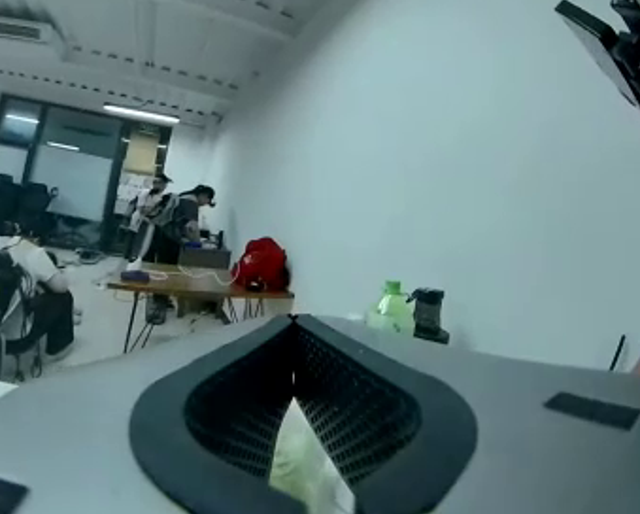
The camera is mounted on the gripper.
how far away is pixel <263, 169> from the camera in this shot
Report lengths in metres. 2.229 metres
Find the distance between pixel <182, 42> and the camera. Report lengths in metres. 2.288 metres
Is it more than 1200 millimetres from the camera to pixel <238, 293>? Yes
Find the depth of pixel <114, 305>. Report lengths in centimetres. 247.5 centimetres
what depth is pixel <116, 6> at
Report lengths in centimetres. 159.9 centimetres
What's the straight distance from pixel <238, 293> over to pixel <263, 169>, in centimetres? 116.9 centimetres
